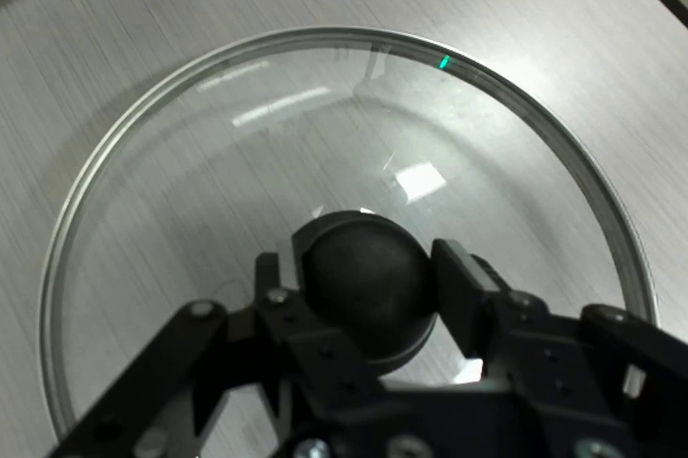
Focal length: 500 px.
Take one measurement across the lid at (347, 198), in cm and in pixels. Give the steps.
Actual size ≈ 22.8 cm
Edges: (48, 257), (584, 153)
Apparent size = √((584 − 48)² + (257 − 153)²) = 546 px
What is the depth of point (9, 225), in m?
0.245
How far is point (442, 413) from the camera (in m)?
0.092
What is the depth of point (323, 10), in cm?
27.3
